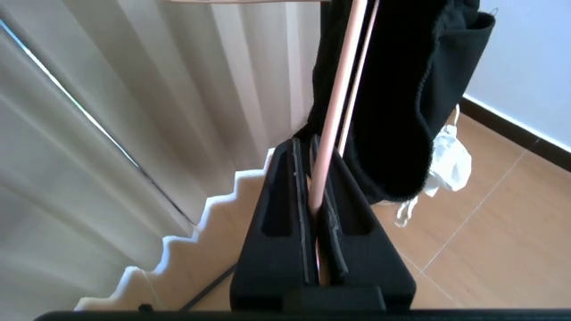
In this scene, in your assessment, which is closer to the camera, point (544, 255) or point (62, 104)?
point (62, 104)

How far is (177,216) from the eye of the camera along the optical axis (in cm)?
122.7

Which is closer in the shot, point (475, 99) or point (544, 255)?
point (544, 255)

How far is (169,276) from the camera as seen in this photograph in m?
1.225

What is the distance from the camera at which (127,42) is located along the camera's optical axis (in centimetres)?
74.4

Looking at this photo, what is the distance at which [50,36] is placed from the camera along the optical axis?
24.64 inches

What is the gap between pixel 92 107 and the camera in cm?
76.9

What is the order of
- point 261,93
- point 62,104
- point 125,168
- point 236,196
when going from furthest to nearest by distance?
point 236,196 → point 261,93 → point 125,168 → point 62,104

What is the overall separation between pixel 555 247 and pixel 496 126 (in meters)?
0.617

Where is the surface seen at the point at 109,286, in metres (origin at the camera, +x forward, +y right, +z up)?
(1.219, -0.729, -0.535)

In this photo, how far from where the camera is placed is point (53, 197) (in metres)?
0.825

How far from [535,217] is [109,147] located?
63.75 inches

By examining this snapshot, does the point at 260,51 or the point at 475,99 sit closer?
the point at 260,51

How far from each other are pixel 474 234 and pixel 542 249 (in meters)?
0.235

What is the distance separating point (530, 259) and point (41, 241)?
170.3 cm

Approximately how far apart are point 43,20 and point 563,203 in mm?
1844

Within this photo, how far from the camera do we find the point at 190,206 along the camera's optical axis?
1.278 meters

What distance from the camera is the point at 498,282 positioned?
3.487 feet

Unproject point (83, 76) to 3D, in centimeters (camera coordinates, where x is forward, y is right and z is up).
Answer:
(71.5, -49.1, 20.9)

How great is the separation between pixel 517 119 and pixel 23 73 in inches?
72.32

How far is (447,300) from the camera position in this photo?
1049 mm

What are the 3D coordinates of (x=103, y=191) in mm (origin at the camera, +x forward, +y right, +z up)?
(934, -577, -99)

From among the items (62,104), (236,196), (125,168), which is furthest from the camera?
(236,196)
